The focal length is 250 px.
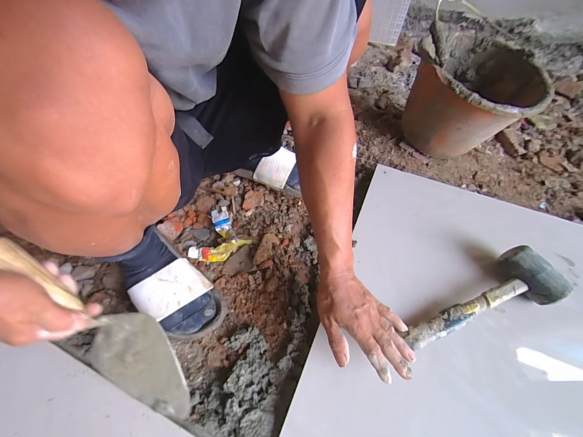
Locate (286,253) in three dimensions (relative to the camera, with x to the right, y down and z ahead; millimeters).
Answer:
(-11, 71, 506)

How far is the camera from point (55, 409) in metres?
0.33

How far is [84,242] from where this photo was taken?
18.7 centimetres

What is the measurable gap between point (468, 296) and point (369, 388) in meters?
0.22

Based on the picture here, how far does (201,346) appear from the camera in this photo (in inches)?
16.39

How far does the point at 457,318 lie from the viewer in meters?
0.38

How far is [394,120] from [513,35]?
767 millimetres

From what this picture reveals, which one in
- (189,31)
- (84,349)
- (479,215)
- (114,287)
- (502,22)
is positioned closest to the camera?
(189,31)

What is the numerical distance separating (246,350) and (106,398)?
0.19 meters

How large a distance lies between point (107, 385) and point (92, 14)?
43.3 centimetres

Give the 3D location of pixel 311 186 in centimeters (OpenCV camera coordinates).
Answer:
(2.6, -4.2, 32.2)

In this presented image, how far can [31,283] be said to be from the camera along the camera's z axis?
0.26 meters

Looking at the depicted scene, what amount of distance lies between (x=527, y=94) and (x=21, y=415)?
1.03 meters

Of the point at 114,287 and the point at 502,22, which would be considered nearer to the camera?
the point at 114,287

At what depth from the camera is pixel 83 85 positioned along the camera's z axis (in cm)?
12.1

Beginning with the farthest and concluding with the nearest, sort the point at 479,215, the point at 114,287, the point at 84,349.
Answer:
the point at 479,215 → the point at 114,287 → the point at 84,349

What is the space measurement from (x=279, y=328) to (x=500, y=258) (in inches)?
16.20

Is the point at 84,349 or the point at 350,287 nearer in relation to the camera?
the point at 350,287

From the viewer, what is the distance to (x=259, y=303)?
17.97 inches

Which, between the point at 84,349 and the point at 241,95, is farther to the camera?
the point at 84,349

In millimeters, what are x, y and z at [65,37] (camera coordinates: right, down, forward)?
(-103, -83, 113)

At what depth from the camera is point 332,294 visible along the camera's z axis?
13.29 inches

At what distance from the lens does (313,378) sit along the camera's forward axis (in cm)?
35.6
